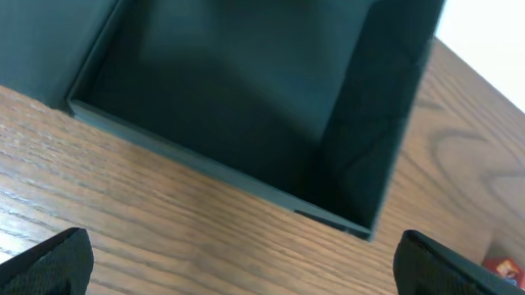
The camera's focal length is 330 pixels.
For this frame, decide whether the end effector is aligned with the box at <252, 70> to within 2 centimetres. Answer yes or no.
Yes.
Approach-axis distance from fingertips to the box at <252, 70>, please. Report lengths in centimetres. A rough figure will do.
18
